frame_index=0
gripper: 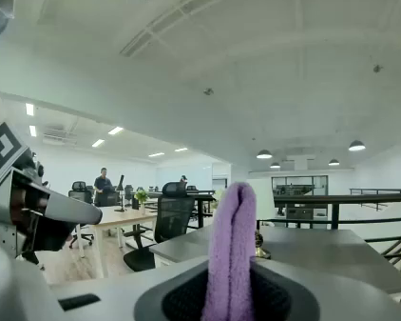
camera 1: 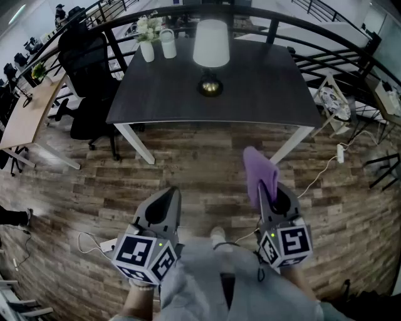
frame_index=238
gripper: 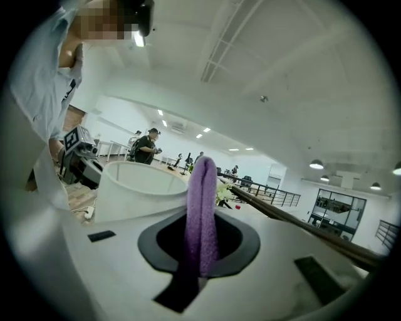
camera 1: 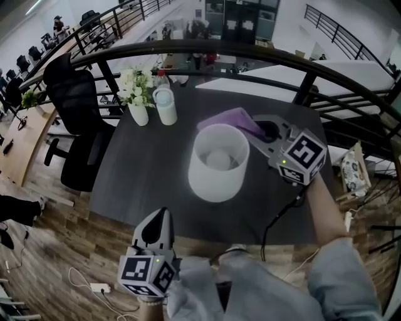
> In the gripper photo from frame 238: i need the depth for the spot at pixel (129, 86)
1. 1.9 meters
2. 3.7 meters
1. 1.9 meters
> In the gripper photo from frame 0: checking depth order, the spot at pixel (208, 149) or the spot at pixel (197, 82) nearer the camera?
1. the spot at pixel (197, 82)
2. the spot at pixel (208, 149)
1. the spot at pixel (197, 82)
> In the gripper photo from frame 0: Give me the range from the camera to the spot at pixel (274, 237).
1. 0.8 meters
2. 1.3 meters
1. 0.8 meters
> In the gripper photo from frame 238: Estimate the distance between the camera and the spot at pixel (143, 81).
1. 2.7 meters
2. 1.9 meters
2. 1.9 meters
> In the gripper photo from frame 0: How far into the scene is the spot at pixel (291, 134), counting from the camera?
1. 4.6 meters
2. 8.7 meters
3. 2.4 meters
1. 4.6 meters
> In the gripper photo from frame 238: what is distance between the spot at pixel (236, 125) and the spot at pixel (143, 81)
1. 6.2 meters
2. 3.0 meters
2. 3.0 meters
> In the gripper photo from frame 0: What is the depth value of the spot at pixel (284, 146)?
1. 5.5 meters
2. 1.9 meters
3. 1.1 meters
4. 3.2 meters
1. 5.5 meters
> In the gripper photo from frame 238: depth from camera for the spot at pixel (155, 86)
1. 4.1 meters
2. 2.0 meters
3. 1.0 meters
2. 2.0 meters
